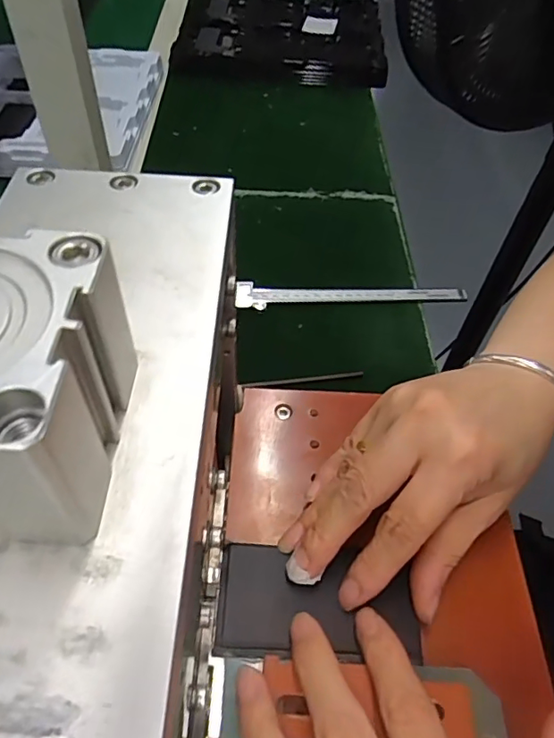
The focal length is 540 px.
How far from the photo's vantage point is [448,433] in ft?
0.698

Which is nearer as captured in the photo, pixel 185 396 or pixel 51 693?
pixel 51 693

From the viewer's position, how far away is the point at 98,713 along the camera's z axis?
95mm

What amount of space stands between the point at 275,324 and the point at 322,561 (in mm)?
283

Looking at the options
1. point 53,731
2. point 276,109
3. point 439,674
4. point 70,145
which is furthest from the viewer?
point 276,109

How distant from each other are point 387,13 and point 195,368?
0.990 meters

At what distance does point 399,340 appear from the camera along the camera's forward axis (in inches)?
19.06

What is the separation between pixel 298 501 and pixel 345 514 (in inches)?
1.78

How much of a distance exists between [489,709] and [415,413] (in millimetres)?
118

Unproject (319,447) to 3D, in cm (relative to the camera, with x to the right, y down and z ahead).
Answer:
(2.2, 4.1, 28.5)

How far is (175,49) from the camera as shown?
76.5 cm

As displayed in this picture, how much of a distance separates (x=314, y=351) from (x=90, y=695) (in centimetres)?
38.2

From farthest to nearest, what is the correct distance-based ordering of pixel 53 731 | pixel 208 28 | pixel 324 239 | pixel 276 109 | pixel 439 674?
pixel 208 28, pixel 276 109, pixel 324 239, pixel 439 674, pixel 53 731

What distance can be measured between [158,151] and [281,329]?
0.340 m

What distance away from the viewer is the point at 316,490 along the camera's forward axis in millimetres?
254

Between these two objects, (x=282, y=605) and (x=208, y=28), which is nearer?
(x=282, y=605)

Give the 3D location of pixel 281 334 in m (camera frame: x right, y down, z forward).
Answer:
(0.004, -0.030, 0.474)

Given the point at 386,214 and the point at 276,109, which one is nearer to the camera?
the point at 386,214

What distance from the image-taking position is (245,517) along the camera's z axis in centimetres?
25.9

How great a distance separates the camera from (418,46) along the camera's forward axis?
0.547m

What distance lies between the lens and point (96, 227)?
0.591ft

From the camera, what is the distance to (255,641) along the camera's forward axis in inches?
8.95

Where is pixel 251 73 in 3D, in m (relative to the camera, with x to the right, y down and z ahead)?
(-0.036, -0.415, 0.757)
